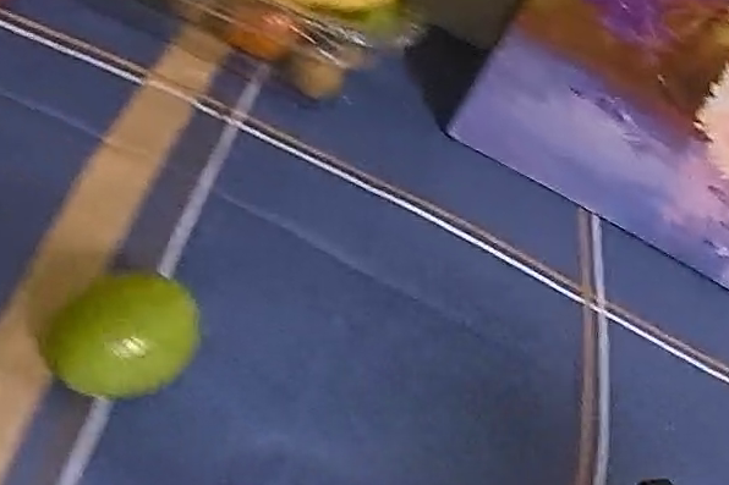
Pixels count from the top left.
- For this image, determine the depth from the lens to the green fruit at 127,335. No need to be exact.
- about 23 centimeters
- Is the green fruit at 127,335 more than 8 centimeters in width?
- nope
